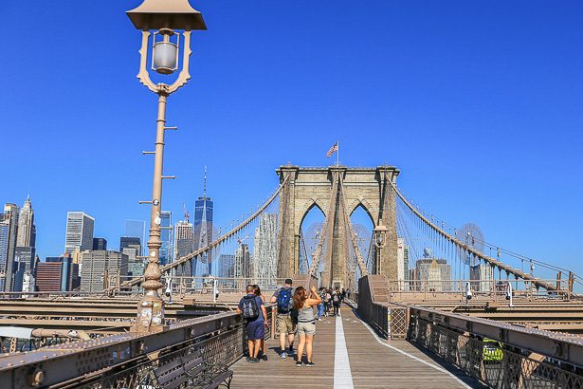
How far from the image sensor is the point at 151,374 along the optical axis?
17.9 feet

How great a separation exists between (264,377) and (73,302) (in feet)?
33.9

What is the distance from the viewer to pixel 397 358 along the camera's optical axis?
1076cm

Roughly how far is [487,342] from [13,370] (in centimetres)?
617

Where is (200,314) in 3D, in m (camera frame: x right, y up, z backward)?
(-2.07, -2.76, -12.64)

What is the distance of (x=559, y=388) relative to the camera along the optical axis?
16.5 ft

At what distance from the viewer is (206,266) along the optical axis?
2084 inches

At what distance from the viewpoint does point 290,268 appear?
194 feet

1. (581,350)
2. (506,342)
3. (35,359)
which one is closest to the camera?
(35,359)

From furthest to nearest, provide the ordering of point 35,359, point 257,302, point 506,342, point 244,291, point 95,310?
point 244,291
point 95,310
point 257,302
point 506,342
point 35,359

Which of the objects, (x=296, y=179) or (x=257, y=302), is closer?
(x=257, y=302)

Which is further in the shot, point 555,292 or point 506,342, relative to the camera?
point 555,292

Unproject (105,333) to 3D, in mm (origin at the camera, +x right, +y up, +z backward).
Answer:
(-2727, -2061, -8258)

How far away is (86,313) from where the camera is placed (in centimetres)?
1331

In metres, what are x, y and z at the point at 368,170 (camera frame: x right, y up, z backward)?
(9.18, 2.82, -64.87)

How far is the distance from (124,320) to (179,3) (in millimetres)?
7059

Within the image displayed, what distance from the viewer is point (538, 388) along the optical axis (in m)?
5.78

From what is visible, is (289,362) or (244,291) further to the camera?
(244,291)

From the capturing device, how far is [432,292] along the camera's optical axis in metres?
29.0

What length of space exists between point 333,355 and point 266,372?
273cm

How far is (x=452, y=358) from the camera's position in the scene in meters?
9.68

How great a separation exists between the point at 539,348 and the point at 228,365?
560cm

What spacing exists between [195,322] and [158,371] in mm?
2211
